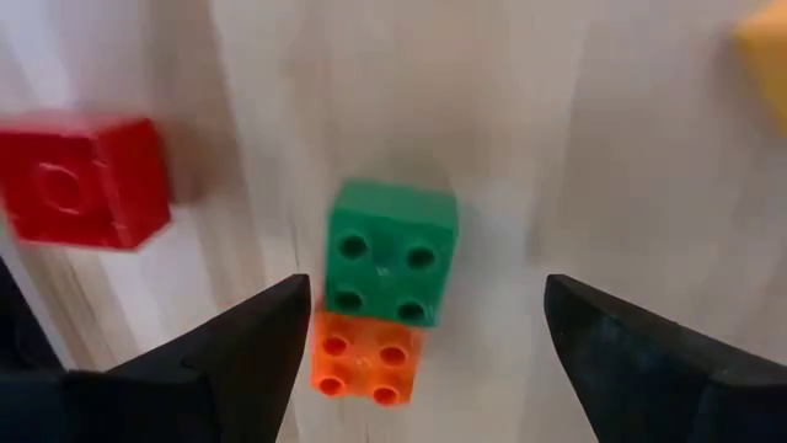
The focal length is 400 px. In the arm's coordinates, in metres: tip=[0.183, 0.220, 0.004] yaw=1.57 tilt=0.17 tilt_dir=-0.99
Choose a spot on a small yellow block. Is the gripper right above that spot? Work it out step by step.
Small yellow block: at (760, 35)
Going straight down, the gripper lands at: (432, 294)
Error right in the image ≈ 0.064 m
Error up in the image ≈ 0.064 m
Image right, in the arm's axes = (cos(yaw), sin(yaw)) = (cos(1.57), sin(1.57)) = (0.001, 1.000)
Image up, in the arm's axes = (-sin(yaw), cos(yaw)) = (-1.000, 0.001)
Move = error right × image right + error up × image up = 0.064 × (0.001, 1.000) + 0.064 × (-1.000, 0.001) = (-0.064, 0.064) m
New position = tip + move = (0.183, 0.220) + (-0.064, 0.064) = (0.119, 0.284) m
Length of the move = √((-0.064)² + 0.064²) = 0.091 m
Lined up (within 0.02 m)? 0.091 ≥ 0.02, so no
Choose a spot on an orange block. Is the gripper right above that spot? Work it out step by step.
Orange block: at (367, 348)
Going straight down, the gripper lands at: (432, 294)
Error right in the image ≈ -0.017 m
Error up in the image ≈ -0.014 m
Image right, in the arm's axes = (cos(yaw), sin(yaw)) = (cos(1.57), sin(1.57)) = (0.001, 1.000)
Image up, in the arm's axes = (-sin(yaw), cos(yaw)) = (-1.000, 0.001)
Move = error right × image right + error up × image up = -0.017 × (0.001, 1.000) + (-0.014) × (-1.000, 0.001) = (0.014, -0.017) m
New position = tip + move = (0.183, 0.220) + (0.014, -0.017) = (0.197, 0.203) m
Length of the move = √(0.014² + (-0.017)²) = 0.022 m
Lined up (within 0.02 m)? 0.022 ≥ 0.02, so no
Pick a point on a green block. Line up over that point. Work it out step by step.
Green block: at (391, 223)
Going straight down, the gripper lands at: (432, 294)
Error right in the image ≈ -0.010 m
Error up in the image ≈ 0.024 m
Image right, in the arm's axes = (cos(yaw), sin(yaw)) = (cos(1.57), sin(1.57)) = (0.001, 1.000)
Image up, in the arm's axes = (-sin(yaw), cos(yaw)) = (-1.000, 0.001)
Move = error right × image right + error up × image up = -0.010 × (0.001, 1.000) + 0.024 × (-1.000, 0.001) = (-0.024, -0.010) m
New position = tip + move = (0.183, 0.220) + (-0.024, -0.010) = (0.159, 0.210) m
Length of the move = √((-0.024)² + (-0.010)²) = 0.026 m
Already lined up (within 0.02 m)? 0.026 ≥ 0.02, so no
